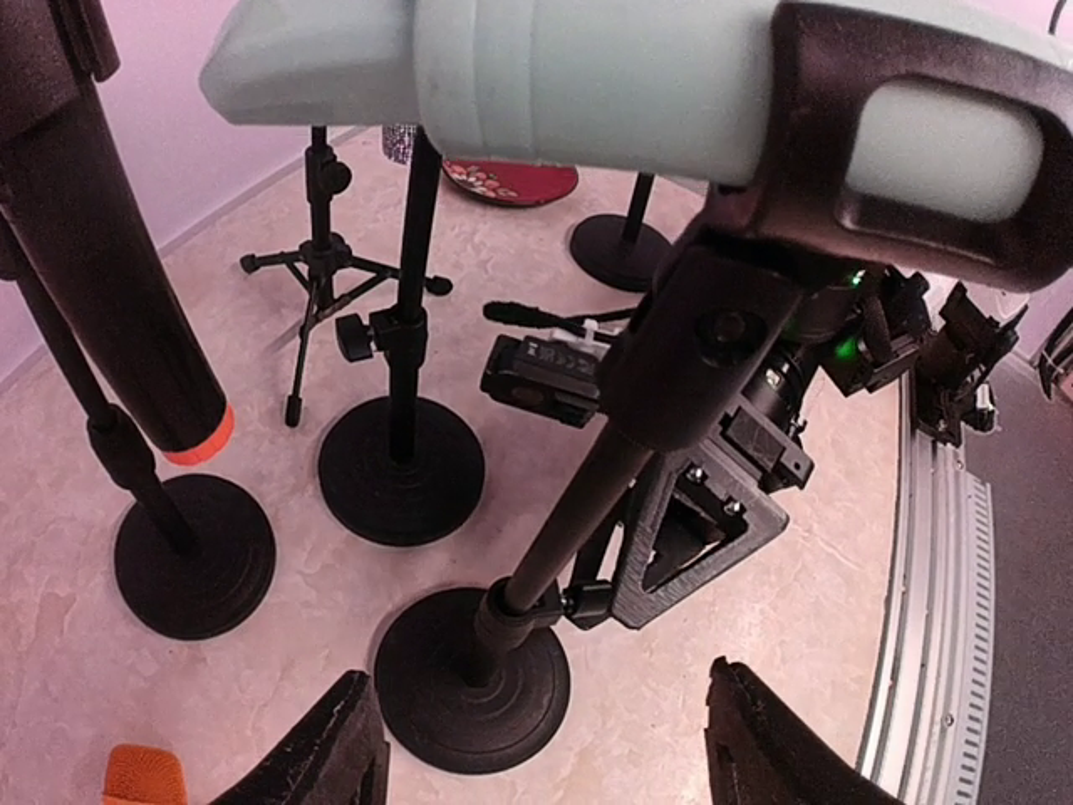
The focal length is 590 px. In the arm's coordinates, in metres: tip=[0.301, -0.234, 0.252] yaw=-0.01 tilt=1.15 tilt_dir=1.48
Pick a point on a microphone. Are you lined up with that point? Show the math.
Microphone: at (69, 205)
Going straight down, the gripper lands at: (465, 774)
Offset right in the image ≈ -0.122 m
Offset up in the image ≈ 0.086 m
Image right, in the arm's axes = (cos(yaw), sin(yaw)) = (cos(-0.01), sin(-0.01)) = (1.000, -0.010)
Image up, in the arm's axes = (-sin(yaw), cos(yaw)) = (0.010, 1.000)
Move = offset right × image right + offset up × image up = -0.122 × (1.000, -0.010) + 0.086 × (0.010, 1.000) = (-0.121, 0.087) m
Target = tip + move = (0.301, -0.234) + (-0.121, 0.087) = (0.180, -0.147) m
Length of the move = √((-0.121)² + 0.087²) = 0.149 m
Lined up (within 0.02 m)? 0.149 ≥ 0.02, so no
